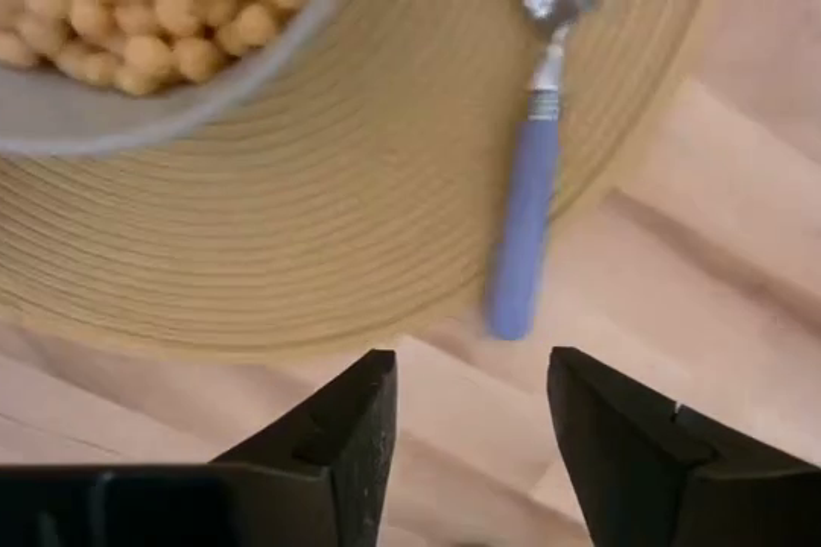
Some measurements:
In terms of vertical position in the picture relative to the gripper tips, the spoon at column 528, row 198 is further up.
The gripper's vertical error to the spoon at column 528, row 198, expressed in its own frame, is 0.8 inches up.
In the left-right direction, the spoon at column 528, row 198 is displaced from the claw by 0.9 inches to the right.
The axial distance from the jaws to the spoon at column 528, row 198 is 3.2 inches.
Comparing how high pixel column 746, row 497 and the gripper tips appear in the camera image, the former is lower.
